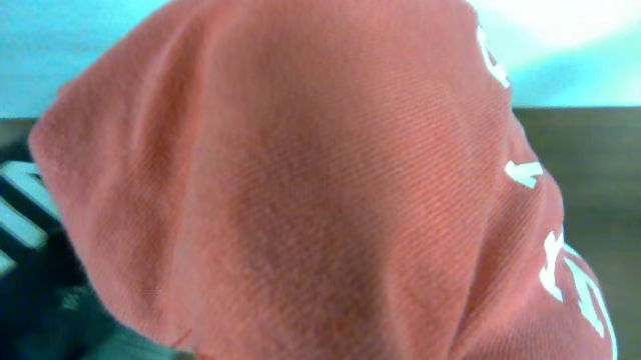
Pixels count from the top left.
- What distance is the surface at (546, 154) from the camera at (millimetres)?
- 407 mm
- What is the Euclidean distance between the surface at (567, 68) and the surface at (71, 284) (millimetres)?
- 533 mm
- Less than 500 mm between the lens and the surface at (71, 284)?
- yes
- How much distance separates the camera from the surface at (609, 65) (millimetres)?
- 377 mm
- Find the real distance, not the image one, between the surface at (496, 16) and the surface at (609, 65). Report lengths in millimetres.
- 168 mm
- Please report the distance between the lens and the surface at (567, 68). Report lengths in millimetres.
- 382 mm
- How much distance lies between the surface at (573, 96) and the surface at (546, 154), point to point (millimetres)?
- 91 mm
